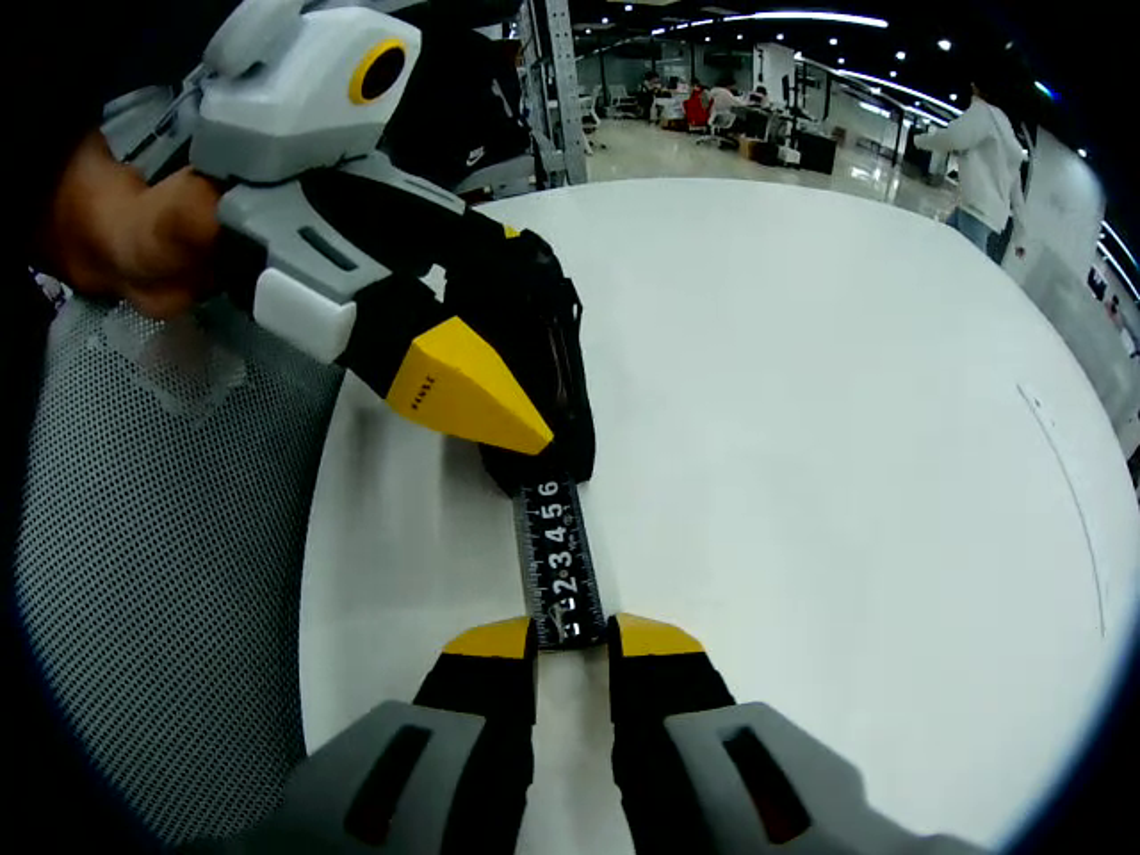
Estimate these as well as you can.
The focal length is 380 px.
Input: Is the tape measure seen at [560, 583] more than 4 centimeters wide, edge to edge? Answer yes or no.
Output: No
